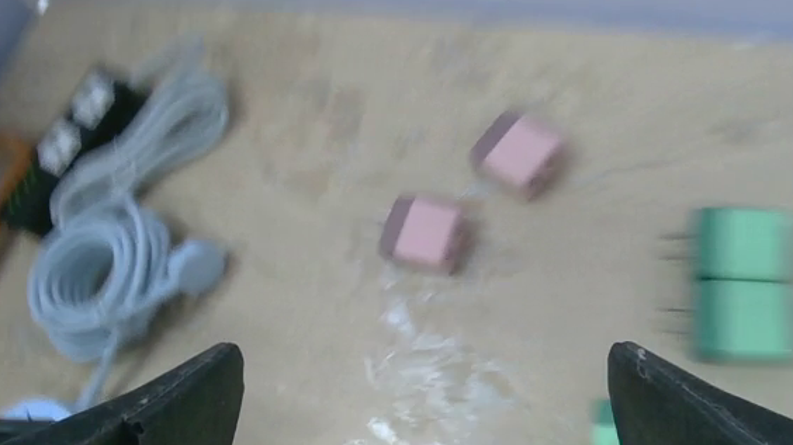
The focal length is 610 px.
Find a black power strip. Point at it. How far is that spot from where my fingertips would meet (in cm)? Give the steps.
Where the fingertips would meet: at (425, 354), depth ≈ 15.0 cm
Black power strip: at (107, 103), depth ≈ 52.6 cm
Ahead = object depth - fingertip depth = 52.6 - 15.0 = 37.6 cm
Right of the fingertips ≈ -28.0 cm
Down from the fingertips ≈ -18.0 cm
Total distance = √(ahead² + right² + down²) = √(37.6² + (-28.0)² + (-18.0)²) = 50.2 cm
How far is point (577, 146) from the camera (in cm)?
41.0
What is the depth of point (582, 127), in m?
0.415
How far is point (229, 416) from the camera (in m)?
0.139
